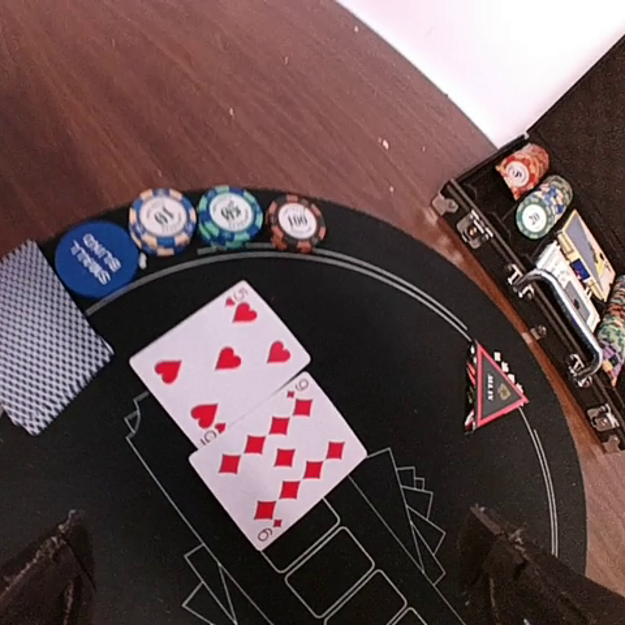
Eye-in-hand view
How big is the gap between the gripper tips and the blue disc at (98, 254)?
19.4 cm.
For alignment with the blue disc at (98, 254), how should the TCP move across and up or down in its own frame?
Left 10.1 cm; up 2.1 cm.
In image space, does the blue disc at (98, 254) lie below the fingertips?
No.
